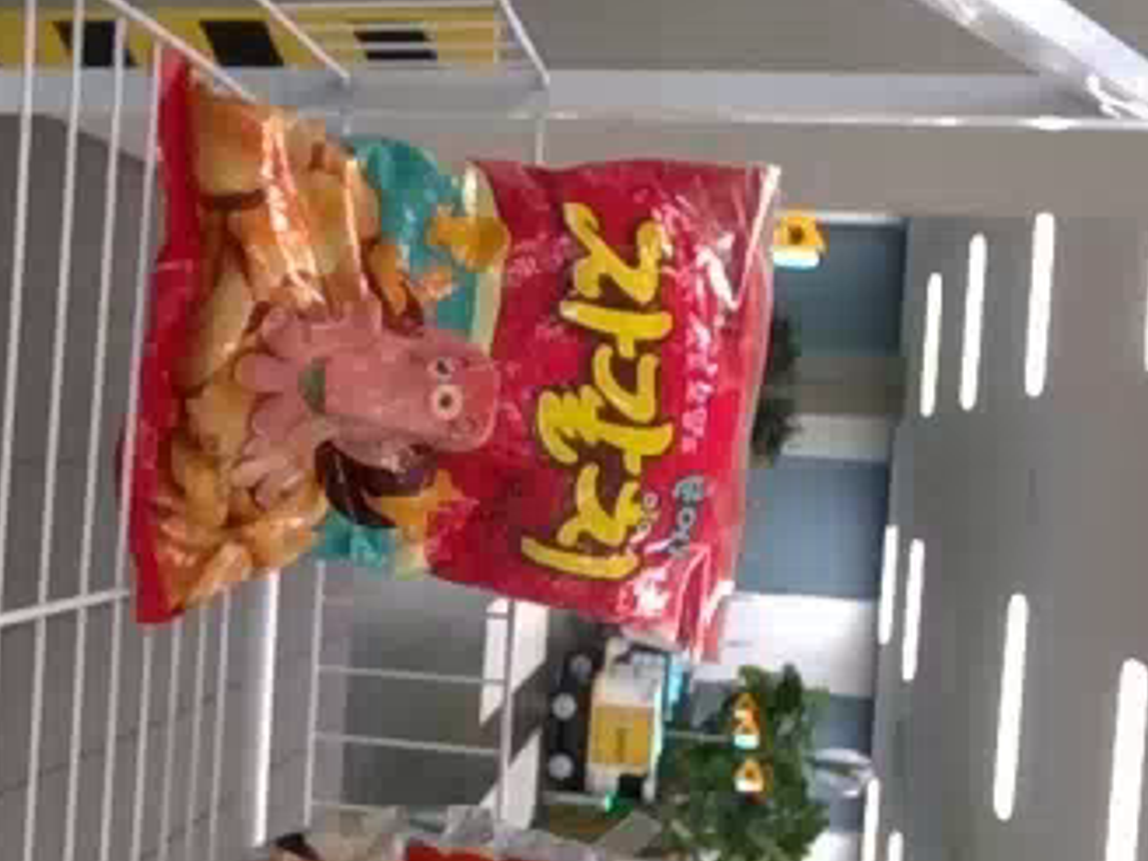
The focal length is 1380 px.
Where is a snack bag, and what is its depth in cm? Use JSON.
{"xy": [481, 379], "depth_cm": 42.3}
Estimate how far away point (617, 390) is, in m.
0.443
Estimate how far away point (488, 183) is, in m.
0.445
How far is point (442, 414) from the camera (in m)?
0.417
